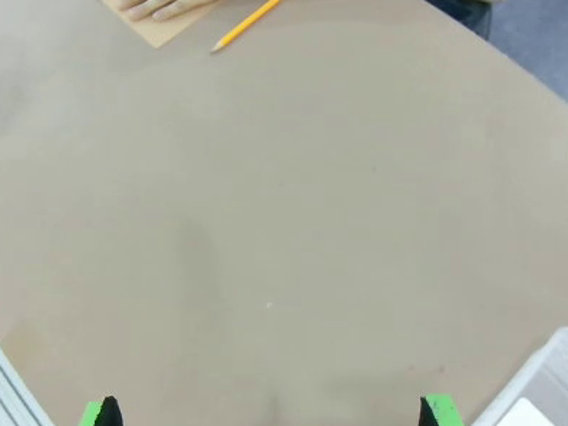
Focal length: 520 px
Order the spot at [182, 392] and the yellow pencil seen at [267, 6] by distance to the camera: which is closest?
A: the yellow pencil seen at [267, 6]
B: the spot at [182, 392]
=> B
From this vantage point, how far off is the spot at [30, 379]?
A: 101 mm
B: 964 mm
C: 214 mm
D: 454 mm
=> D
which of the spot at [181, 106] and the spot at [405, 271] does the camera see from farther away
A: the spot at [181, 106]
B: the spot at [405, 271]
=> A
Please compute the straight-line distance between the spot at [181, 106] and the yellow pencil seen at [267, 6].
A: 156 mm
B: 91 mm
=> A
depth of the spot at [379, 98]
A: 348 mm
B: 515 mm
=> B
